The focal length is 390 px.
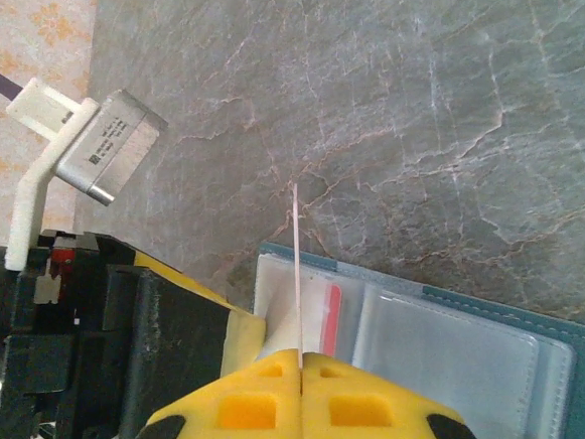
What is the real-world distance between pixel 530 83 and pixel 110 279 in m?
0.151

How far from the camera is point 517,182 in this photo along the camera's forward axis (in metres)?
0.118

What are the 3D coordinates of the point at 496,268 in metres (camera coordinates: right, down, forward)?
(0.064, 0.015, 0.121)

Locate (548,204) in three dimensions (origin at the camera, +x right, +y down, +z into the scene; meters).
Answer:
(0.074, -0.004, 0.111)

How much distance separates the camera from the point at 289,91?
8.06 inches

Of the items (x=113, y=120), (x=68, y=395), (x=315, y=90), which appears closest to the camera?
(x=68, y=395)

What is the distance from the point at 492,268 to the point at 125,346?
0.419ft

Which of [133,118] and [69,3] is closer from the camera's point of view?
[133,118]

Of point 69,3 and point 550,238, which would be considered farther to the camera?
point 69,3

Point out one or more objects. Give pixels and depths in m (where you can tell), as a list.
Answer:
- thin pinkish credit card (297, 272)
- red card (332, 317): 0.161 m

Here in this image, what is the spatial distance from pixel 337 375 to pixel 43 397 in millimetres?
107

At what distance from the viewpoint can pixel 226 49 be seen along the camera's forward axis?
0.843 ft

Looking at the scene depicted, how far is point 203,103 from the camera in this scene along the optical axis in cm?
27.5

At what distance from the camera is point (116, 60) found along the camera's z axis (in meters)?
0.438

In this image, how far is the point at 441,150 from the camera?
13.8 cm

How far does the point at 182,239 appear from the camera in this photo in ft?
0.936

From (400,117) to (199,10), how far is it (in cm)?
21.0

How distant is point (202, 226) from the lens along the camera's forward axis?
264 mm
